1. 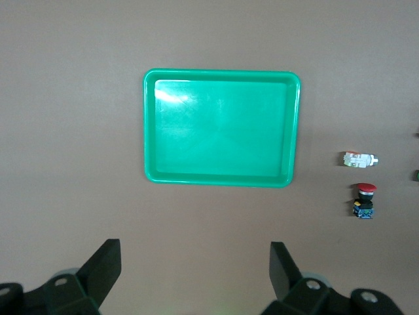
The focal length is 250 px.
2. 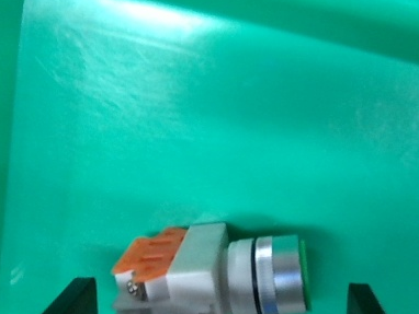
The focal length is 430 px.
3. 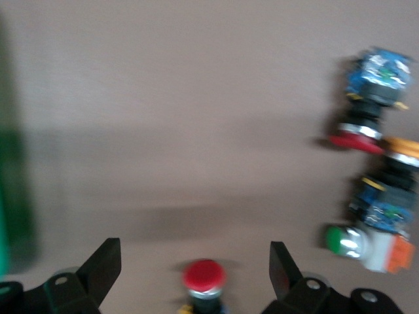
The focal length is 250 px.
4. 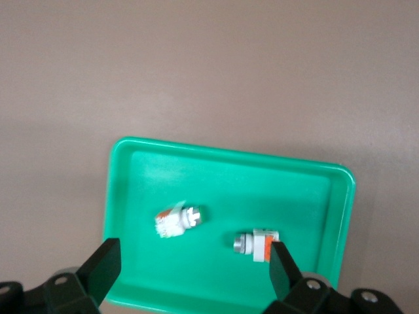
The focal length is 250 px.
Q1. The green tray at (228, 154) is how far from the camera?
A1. 0.337 m.

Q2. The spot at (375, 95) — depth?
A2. 0.343 m.

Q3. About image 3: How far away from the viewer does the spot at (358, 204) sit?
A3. 0.233 m.

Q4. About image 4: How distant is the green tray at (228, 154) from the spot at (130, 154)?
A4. 0.146 m.

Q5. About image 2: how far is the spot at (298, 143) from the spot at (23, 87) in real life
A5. 0.100 m.

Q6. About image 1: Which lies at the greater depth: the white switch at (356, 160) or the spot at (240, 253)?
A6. The spot at (240, 253).

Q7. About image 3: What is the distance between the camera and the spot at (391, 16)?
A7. 0.210 m.

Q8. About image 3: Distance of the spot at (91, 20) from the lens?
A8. 0.206 m.

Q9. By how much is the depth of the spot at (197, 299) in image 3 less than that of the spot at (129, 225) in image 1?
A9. 0.411 m.

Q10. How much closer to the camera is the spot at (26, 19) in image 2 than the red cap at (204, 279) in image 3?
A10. 0.073 m.

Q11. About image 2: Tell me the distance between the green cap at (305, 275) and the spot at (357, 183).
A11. 0.038 m.

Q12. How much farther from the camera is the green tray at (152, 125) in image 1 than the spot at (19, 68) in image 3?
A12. 0.363 m.

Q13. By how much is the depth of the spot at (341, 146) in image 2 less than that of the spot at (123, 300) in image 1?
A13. 0.532 m.

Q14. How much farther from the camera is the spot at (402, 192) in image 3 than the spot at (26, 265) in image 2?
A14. 0.031 m.

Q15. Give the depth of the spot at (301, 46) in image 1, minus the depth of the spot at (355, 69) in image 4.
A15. 0.200 m.

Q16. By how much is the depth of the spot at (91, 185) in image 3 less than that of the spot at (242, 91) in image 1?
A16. 0.328 m.

